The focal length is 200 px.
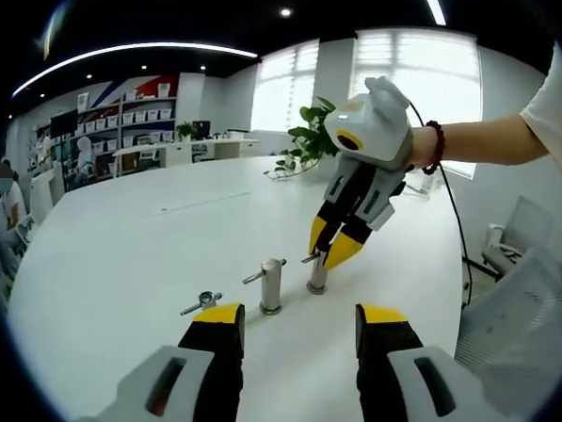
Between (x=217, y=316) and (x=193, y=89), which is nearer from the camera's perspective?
(x=217, y=316)

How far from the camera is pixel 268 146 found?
3.703 m

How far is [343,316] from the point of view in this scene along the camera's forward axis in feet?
0.650

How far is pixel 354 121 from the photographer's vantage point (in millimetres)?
144

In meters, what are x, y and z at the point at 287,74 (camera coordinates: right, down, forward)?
(0.070, -2.525, 3.070)

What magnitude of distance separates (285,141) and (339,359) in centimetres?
349.4

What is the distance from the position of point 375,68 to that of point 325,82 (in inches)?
31.61

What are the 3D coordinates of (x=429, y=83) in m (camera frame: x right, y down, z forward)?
(1.634, -1.487, 1.424)

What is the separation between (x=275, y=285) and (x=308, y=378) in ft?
0.319

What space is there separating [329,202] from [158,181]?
69.7 centimetres

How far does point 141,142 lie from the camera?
144.54 inches

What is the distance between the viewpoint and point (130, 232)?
319 millimetres

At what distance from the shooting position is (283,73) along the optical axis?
3129 millimetres

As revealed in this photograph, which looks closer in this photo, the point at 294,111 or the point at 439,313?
the point at 439,313

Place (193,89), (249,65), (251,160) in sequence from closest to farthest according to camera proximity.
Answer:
(251,160), (249,65), (193,89)

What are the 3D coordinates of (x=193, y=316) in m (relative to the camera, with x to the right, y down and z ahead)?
(-0.100, 0.115, 0.184)

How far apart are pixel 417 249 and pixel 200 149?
4563mm

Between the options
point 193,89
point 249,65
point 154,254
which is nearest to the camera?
point 154,254

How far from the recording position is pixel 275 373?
132 millimetres

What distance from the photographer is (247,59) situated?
12.001ft

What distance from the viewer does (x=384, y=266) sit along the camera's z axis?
289 mm

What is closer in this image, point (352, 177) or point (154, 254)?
point (352, 177)

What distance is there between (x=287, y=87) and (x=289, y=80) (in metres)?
0.137
